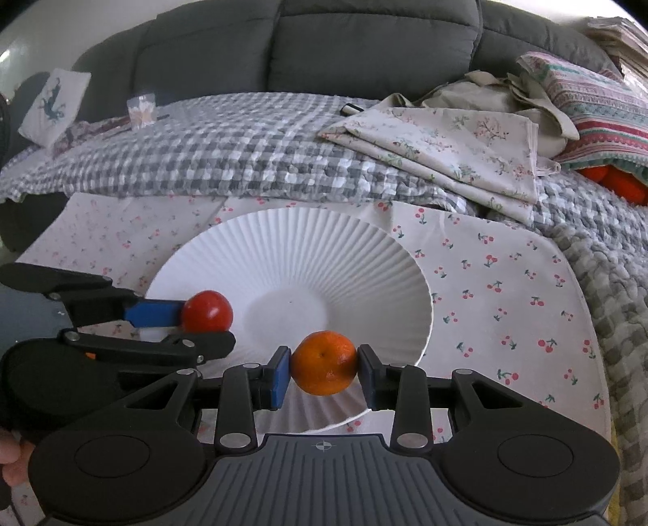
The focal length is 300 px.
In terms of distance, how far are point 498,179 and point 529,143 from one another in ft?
0.409

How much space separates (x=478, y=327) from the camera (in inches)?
8.85

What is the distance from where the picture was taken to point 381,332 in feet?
0.677

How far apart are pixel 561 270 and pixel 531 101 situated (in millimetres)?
356

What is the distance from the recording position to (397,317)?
20.9cm

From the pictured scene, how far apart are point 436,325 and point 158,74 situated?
1164 mm

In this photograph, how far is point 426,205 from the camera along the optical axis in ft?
1.068

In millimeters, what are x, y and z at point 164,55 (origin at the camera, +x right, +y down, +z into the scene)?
(-578, -808, 745)

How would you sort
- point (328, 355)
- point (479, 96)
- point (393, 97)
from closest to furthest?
point (328, 355), point (479, 96), point (393, 97)

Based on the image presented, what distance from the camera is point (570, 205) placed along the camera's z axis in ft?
1.023

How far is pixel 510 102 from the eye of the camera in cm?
42.8

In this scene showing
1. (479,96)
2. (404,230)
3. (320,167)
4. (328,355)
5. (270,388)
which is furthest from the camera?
(479,96)

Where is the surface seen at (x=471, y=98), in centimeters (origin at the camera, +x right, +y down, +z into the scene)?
(28.0, -34.7, 45.5)

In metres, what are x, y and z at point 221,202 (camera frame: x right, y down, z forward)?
(-0.137, -0.102, 0.374)

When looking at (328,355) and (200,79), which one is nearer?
(328,355)

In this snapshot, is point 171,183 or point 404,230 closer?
point 404,230

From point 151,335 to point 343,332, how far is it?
139 mm

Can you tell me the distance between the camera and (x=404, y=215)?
12.36 inches

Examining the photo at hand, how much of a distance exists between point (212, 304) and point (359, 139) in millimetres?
299

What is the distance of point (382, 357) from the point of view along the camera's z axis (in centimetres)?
18.6

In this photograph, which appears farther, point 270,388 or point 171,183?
point 171,183

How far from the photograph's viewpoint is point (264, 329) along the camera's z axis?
232mm

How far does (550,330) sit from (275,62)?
919 millimetres
